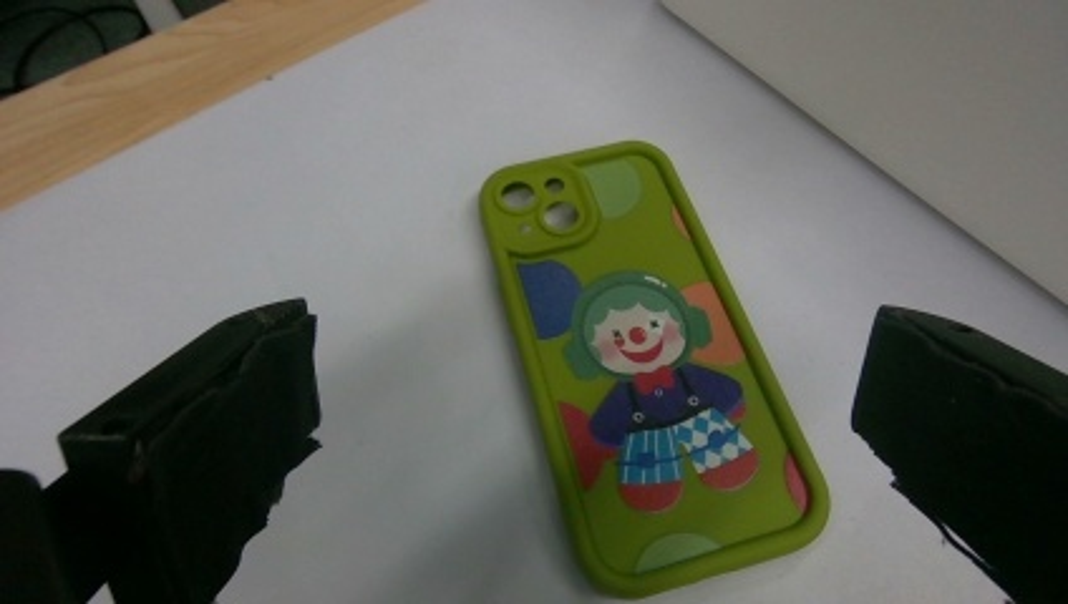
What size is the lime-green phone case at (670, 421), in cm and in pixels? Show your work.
Actual span ~ 14.9 cm
Opposite edges: (587, 151), (717, 572)
Span in pixels = sqrt((717 - 587)**2 + (572 - 151)**2) = 441 px
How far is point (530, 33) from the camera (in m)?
0.259
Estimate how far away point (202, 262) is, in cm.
20.8
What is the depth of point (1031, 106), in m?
0.160
